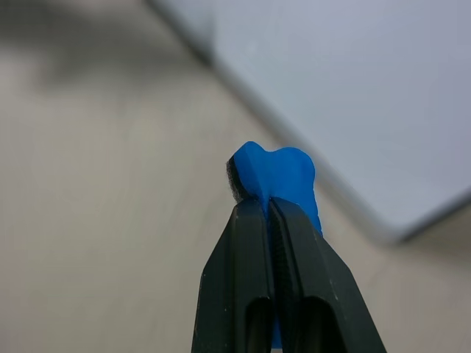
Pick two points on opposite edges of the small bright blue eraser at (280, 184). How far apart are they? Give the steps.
Actual span ~ 3.7 cm
Opposite edges: (227, 170), (314, 193)
Apparent span = sqrt((314 - 227)**2 + (193 - 170)**2) = 90 px
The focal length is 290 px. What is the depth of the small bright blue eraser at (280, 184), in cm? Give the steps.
Depth = focal length * actual span / apparent span = 290 * 3.7 / 90 = 11.9 cm
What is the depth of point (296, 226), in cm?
7.5
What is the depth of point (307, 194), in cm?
11.6
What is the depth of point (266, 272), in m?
0.064
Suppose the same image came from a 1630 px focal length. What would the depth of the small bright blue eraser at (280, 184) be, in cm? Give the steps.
Depth = focal length * actual span / apparent span = 1630 * 3.7 / 90 = 67.0 cm
